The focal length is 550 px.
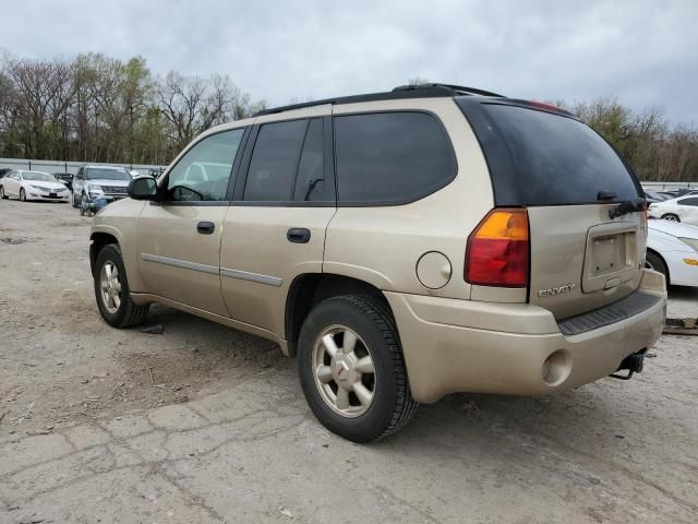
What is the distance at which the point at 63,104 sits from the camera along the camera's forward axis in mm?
50312

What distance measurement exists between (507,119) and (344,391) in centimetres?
166

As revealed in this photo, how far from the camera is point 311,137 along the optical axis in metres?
3.38

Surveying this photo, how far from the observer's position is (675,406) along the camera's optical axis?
12.2 ft

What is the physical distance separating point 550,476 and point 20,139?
56844 mm

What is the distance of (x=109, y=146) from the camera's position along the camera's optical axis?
53312 mm

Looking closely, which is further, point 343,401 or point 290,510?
point 343,401

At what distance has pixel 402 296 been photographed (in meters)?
2.65

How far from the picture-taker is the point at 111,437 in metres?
3.03

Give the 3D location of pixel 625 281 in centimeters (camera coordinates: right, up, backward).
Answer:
(157, -11, -312)

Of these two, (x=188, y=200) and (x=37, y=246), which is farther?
(x=37, y=246)

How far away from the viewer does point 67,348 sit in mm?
4480

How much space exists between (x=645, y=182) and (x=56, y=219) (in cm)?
4504

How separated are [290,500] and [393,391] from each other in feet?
2.30

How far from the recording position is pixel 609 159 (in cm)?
325

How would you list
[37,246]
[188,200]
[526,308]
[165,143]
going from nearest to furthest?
[526,308]
[188,200]
[37,246]
[165,143]

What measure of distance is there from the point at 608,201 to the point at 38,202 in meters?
25.3

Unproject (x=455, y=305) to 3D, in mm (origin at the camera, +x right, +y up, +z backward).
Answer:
(481, -195, -2482)

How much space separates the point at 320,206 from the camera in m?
3.16

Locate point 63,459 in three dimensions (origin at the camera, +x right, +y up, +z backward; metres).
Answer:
(-1.45, -1.00, -2.79)

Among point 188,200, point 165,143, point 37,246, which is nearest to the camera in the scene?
point 188,200

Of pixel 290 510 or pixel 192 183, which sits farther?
pixel 192 183

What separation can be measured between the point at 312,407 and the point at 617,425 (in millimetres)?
1898
